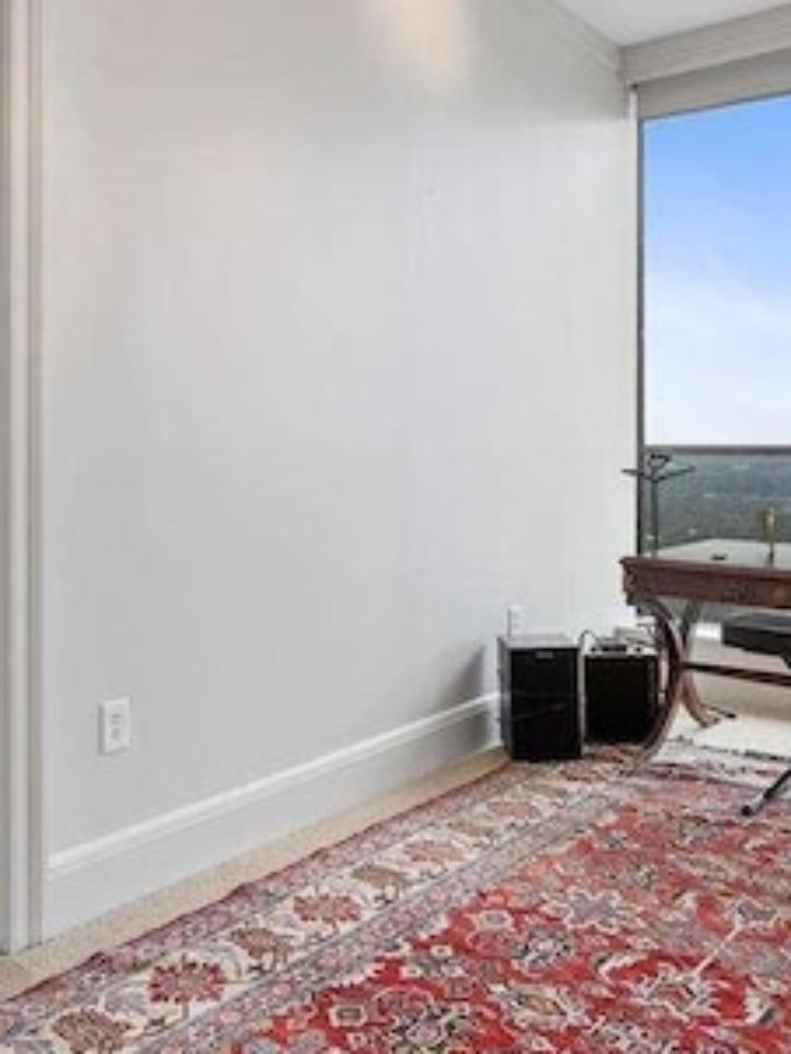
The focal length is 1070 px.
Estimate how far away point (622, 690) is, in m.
3.744
